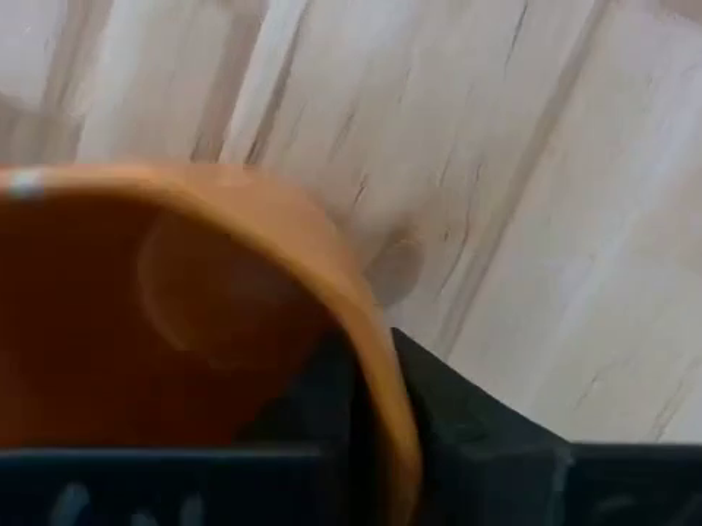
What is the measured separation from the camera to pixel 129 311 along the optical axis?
145mm

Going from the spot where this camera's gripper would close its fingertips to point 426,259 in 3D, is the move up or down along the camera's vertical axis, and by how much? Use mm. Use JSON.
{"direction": "up", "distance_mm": 21}

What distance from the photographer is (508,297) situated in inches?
6.38

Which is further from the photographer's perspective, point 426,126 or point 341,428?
point 426,126

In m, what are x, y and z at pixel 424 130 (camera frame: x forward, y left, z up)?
(0.148, -0.023, 0.041)

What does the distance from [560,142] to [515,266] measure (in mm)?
41

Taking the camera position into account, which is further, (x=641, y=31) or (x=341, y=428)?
(x=641, y=31)

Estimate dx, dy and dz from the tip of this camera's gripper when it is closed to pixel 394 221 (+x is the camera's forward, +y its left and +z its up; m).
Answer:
(0.046, -0.009, 0.033)

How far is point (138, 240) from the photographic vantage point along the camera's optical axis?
141mm

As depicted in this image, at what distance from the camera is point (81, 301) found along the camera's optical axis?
0.129 m

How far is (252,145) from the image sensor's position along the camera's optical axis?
149mm

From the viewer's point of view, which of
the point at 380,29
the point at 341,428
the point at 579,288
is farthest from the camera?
the point at 579,288

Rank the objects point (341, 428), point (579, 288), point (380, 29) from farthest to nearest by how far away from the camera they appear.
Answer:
point (579, 288)
point (380, 29)
point (341, 428)

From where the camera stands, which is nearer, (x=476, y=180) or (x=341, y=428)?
(x=341, y=428)

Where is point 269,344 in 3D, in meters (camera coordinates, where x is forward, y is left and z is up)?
(0.154, 0.027, -0.027)

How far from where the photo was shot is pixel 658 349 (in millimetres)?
167

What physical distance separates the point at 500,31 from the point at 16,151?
15.6 cm

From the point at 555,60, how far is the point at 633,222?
5.8cm

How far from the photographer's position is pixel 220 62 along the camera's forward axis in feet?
0.466

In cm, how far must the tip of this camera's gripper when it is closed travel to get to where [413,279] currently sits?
5.5

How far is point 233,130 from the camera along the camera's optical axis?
0.483 ft

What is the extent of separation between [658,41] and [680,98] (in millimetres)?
18

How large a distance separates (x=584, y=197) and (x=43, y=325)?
16.3cm

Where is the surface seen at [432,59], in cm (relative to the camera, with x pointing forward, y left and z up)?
(14.3, -2.4, 6.1)

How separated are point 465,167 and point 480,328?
0.181ft

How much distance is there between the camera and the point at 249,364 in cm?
15.6

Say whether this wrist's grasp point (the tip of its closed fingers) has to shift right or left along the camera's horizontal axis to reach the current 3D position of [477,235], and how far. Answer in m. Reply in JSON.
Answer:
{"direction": "right", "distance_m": 0.036}
